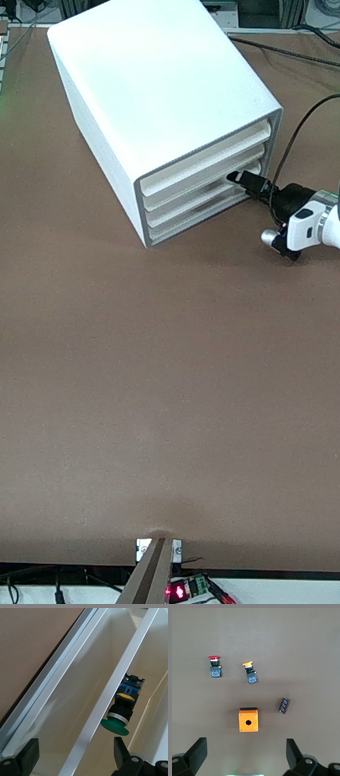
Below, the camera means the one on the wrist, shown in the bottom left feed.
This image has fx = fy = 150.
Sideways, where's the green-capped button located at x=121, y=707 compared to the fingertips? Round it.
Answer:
6 centimeters right
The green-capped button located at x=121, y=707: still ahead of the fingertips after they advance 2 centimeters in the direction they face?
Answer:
yes
